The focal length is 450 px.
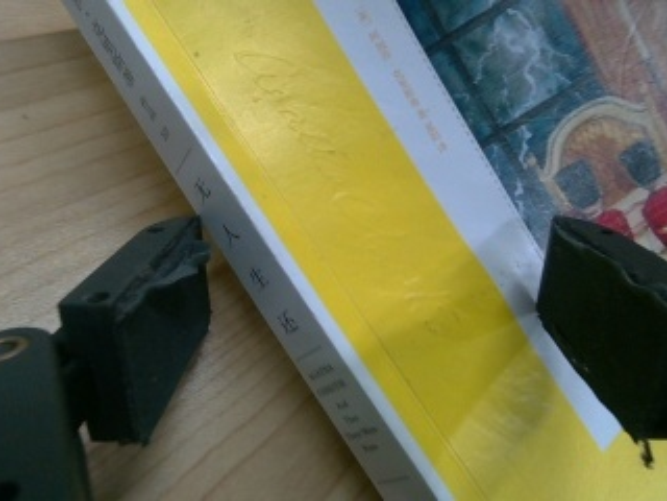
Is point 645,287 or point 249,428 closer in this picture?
point 645,287

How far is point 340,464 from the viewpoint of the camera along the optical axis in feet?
0.33

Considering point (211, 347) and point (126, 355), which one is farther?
point (211, 347)

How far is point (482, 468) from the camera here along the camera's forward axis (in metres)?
0.09

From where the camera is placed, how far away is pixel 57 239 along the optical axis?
0.336ft

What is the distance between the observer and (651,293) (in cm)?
6.8

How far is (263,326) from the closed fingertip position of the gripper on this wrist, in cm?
3.4

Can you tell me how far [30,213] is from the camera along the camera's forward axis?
0.10 metres

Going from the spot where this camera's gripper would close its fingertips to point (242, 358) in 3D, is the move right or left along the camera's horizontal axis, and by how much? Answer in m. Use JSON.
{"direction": "left", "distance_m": 0.029}

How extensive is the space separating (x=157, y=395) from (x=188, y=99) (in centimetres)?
5.4

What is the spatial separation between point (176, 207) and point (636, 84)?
0.13m

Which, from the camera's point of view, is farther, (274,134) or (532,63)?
(532,63)

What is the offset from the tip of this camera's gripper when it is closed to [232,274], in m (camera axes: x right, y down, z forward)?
(-0.032, 0.010, 0.001)

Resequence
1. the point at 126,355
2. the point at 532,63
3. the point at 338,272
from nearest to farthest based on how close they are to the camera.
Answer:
the point at 126,355 < the point at 338,272 < the point at 532,63

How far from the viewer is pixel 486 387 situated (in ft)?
0.31

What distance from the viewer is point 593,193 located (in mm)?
126

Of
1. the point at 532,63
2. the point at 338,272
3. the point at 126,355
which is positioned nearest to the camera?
the point at 126,355

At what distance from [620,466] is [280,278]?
9.5 centimetres

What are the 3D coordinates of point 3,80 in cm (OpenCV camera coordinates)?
(-8.5, -4.4, 11.8)

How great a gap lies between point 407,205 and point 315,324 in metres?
0.04

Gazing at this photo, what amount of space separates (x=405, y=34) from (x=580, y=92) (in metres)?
0.05

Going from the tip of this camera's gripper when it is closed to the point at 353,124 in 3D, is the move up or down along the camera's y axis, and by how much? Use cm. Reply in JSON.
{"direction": "up", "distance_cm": 2.3}

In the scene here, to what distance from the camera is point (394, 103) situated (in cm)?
10.7

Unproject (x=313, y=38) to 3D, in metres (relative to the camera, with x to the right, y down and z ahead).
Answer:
(-0.004, -0.048, 0.102)

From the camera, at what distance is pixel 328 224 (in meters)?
0.09

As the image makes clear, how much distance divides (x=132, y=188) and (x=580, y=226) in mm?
105

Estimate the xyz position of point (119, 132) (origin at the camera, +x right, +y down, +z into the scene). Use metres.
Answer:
(-0.058, -0.032, 0.123)
